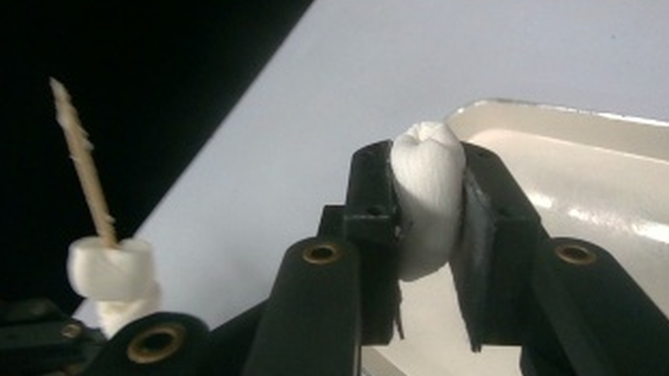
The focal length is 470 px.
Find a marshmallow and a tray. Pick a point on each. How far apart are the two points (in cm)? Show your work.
Marshmallow: pixel (428, 152), depth: about 8.9 cm
Tray: pixel (642, 184), depth: about 19.6 cm
Offset across the image: about 10.4 cm
Depth offset = 19.6 - 8.9 = 10.7 cm
Straight-line distance = sqrt(offset across the image^2 + depth offset^2) = sqrt(10.4^2 + 10.7^2) = 14.9 cm
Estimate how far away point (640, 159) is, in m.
0.202
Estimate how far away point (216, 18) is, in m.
0.845
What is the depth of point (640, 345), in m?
0.051
